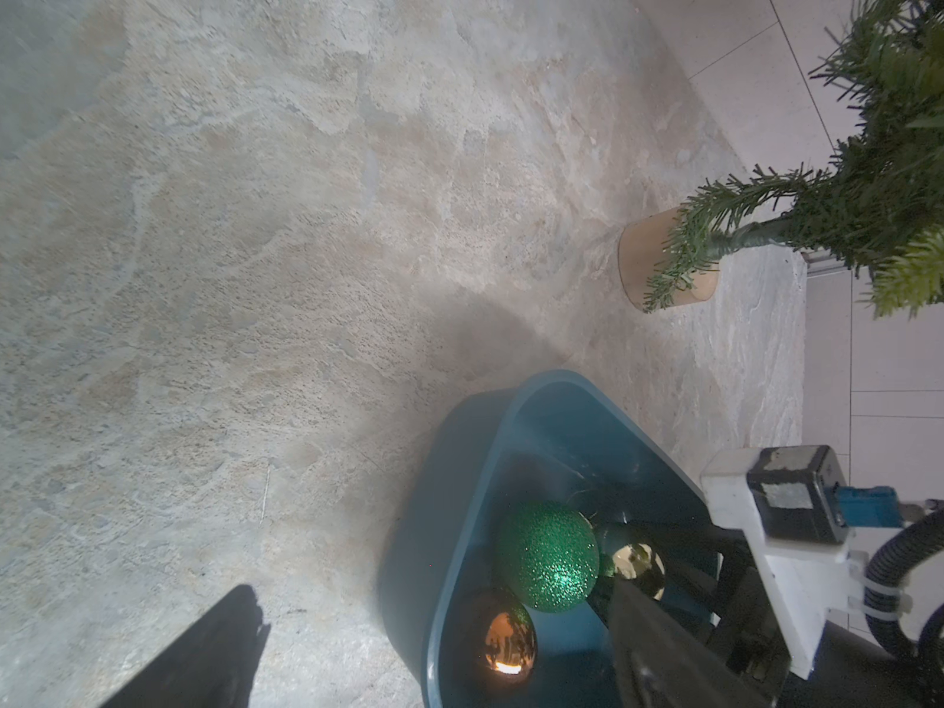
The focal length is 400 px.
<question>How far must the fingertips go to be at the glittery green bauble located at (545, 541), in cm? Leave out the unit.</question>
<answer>13.4</answer>
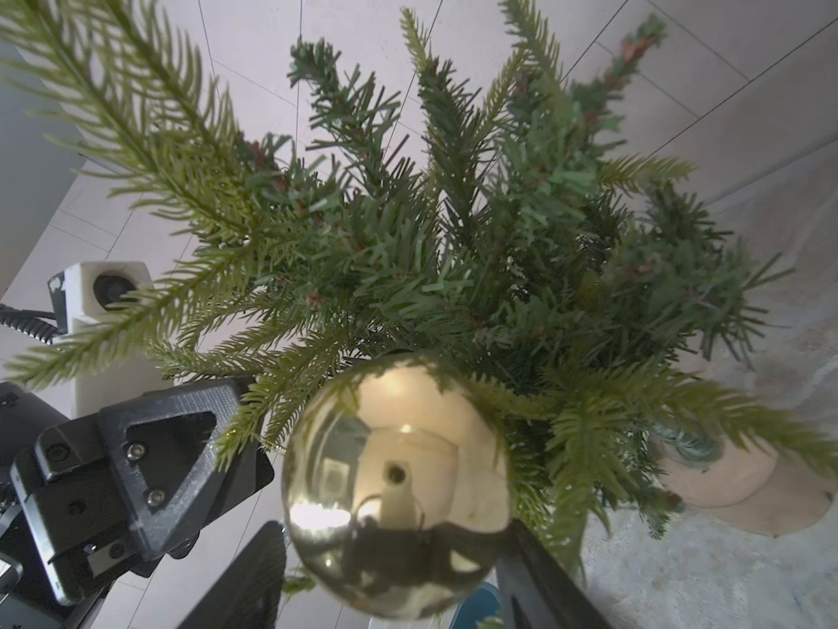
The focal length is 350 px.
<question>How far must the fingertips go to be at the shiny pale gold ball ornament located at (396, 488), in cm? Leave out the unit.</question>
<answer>2.8</answer>
